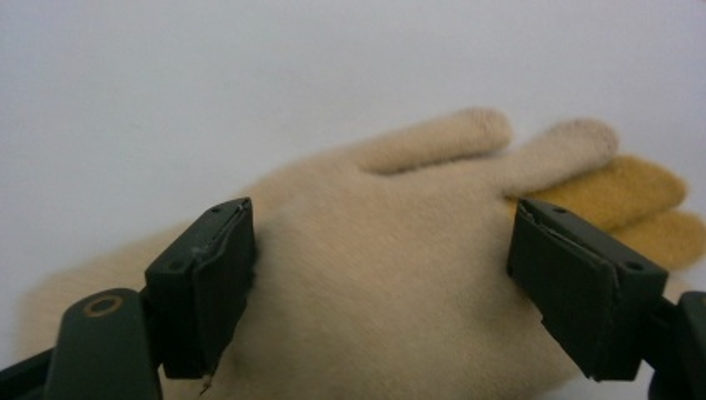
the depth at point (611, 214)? Approx. 4.5in.
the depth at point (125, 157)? Approx. 5.2in.
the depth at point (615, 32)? Approx. 6.8in.
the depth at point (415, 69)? Approx. 6.0in.
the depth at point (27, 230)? Approx. 4.7in.
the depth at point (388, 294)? Approx. 3.7in.
